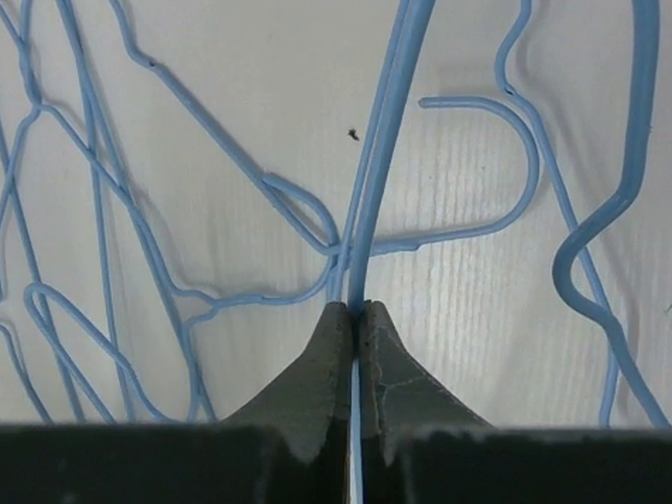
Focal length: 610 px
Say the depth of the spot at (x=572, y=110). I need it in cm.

21.5

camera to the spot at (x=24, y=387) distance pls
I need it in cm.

42.4

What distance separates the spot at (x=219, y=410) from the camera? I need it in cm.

34.0

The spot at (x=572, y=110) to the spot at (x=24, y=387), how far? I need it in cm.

39.0

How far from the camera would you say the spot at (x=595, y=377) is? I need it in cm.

23.4

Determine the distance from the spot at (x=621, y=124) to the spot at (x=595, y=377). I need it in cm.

9.7

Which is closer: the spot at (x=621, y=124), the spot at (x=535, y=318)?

spot at (x=621, y=124)

